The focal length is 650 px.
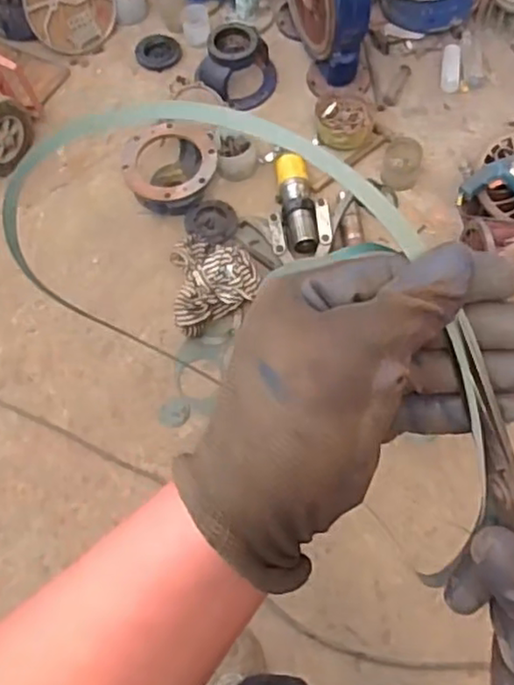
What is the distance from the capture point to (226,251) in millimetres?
1631

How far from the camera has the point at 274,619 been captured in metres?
1.351

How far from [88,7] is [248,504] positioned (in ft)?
7.019

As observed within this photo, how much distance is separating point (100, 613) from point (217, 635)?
4.9 centimetres

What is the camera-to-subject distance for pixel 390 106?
1866 mm

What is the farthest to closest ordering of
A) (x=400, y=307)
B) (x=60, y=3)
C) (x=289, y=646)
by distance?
(x=60, y=3) > (x=289, y=646) > (x=400, y=307)

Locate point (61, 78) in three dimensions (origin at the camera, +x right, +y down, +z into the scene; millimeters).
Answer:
(-615, -832, 2007)

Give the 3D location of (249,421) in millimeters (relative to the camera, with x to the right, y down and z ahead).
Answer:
(-3, 30, 251)

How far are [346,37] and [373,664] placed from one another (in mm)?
1515

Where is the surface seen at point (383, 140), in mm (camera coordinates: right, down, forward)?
(351, -561, 1771)

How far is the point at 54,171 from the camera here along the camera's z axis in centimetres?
185.8

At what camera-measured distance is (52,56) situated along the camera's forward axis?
2001mm

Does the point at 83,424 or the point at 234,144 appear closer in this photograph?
the point at 83,424

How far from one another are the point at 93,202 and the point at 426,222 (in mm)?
918

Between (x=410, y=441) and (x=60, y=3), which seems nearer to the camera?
(x=410, y=441)

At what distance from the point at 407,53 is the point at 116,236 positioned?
3.434 ft

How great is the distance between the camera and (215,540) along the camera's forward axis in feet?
0.805

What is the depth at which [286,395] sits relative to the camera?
244mm

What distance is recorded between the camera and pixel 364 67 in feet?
6.274

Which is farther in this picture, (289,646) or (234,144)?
(234,144)

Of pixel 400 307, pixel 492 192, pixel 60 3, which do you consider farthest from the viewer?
pixel 60 3

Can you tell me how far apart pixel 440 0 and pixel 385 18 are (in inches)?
7.69

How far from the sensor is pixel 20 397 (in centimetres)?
159.7
